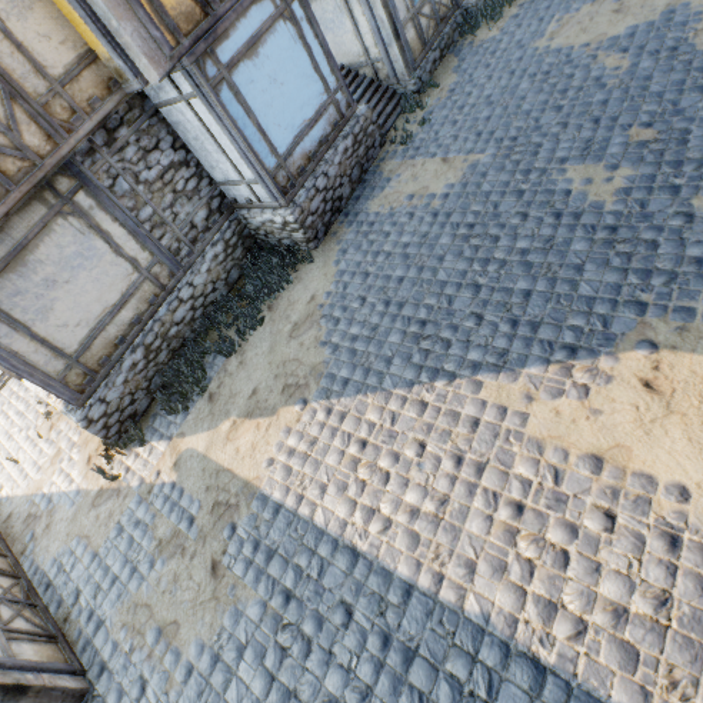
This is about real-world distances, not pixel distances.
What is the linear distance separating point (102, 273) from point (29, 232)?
1282mm

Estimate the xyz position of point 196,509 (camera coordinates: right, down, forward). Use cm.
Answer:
(-232, 231, 682)

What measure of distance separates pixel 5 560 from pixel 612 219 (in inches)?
431

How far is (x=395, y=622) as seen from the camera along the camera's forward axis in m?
4.99

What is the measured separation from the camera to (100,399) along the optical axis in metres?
7.82

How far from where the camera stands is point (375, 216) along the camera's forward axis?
347 inches

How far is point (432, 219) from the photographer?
8.08m

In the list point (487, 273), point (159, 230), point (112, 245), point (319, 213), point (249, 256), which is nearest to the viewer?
point (487, 273)

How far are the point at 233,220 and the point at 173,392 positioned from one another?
3714mm

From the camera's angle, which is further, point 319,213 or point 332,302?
point 319,213

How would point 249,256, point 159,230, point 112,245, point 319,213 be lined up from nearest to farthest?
point 112,245 → point 159,230 → point 319,213 → point 249,256

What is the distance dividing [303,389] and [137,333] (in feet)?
11.6

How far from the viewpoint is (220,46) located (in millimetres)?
6729

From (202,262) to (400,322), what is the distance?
4.36 m

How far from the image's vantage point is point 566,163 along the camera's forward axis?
7.44 meters

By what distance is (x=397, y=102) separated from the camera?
420 inches

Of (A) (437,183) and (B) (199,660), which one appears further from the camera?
(A) (437,183)

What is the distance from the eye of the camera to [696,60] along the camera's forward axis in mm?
7454

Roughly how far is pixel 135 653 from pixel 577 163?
944cm

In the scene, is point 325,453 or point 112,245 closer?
point 325,453

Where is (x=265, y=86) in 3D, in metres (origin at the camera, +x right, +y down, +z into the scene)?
(-1.52, -4.66, 7.55)

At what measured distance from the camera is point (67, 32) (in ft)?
19.2

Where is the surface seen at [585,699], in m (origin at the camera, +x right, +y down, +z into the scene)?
(1.87, 2.80, 4.15)
